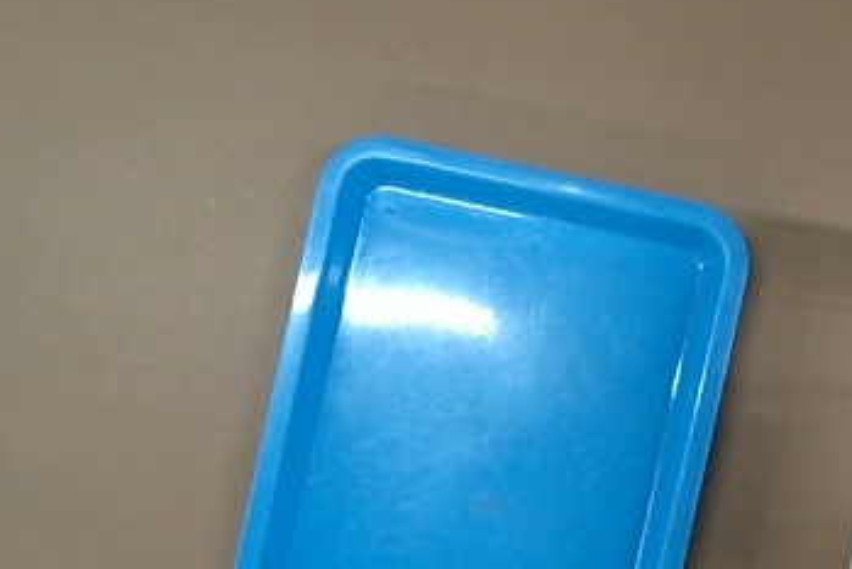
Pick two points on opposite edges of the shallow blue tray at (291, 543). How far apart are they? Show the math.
Real size ≈ 26.5 cm
Opposite edges: (272, 394), (701, 487)
Size in pixels = √((701 - 272)² + (487 - 394)²) = 439 px
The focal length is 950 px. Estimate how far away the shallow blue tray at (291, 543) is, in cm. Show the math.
Depth = focal length · real size / size in pixels = 950 · 26.5 / 439 = 57.3 cm
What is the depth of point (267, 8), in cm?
59.7
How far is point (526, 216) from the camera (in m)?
0.592
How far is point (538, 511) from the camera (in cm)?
59.4
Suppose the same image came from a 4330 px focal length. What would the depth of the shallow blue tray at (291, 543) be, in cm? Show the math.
Depth = focal length · real size / size in pixels = 4330 · 26.5 / 439 = 261.4 cm
